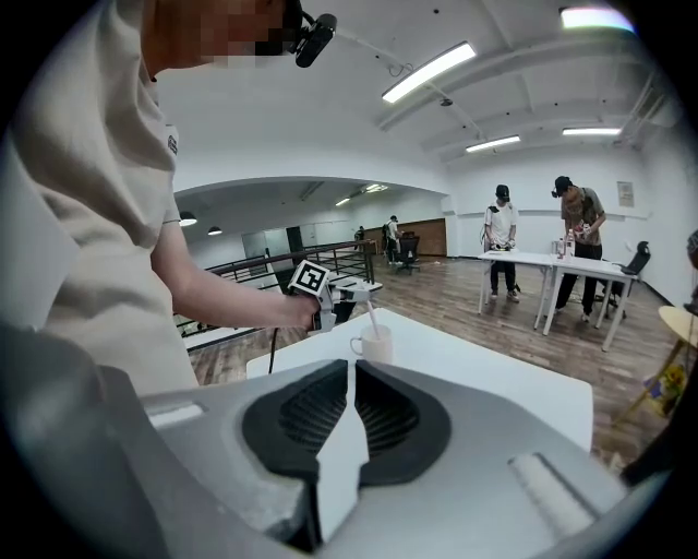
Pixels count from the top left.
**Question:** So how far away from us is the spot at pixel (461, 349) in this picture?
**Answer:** 417 mm

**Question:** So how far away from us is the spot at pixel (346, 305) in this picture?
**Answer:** 406 mm

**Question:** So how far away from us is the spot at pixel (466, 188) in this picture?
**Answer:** 4058 mm

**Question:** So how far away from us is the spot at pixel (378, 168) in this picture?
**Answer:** 2971 mm

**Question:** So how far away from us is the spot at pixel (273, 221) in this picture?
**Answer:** 4452 mm

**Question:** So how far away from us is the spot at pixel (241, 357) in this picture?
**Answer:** 1576 mm

